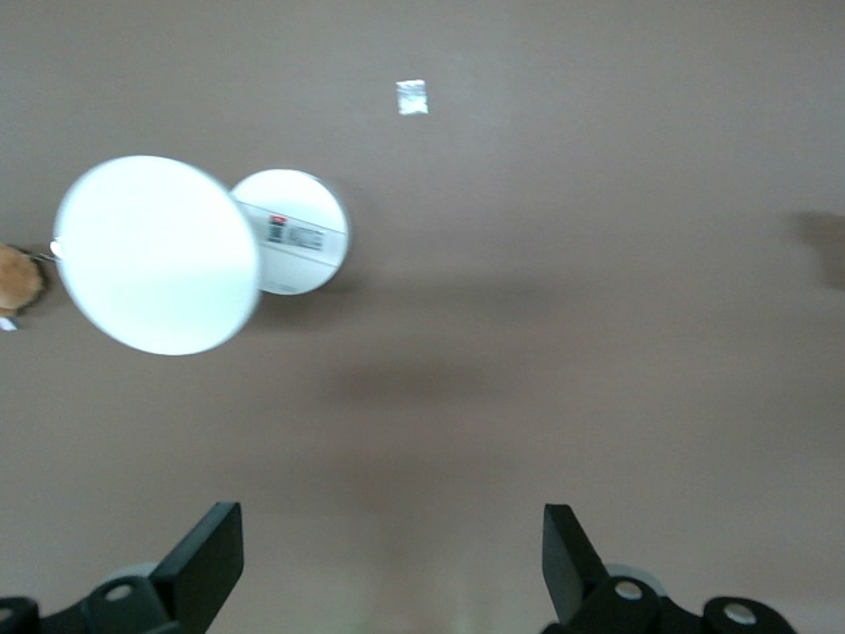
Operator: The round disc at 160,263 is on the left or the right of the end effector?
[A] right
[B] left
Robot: B
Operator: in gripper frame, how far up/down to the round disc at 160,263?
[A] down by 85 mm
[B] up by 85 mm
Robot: B
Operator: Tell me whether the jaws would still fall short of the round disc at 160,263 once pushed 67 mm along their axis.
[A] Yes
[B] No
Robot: A
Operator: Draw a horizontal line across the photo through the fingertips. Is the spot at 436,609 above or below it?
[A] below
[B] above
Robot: A
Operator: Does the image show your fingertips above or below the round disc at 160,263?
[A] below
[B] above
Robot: A
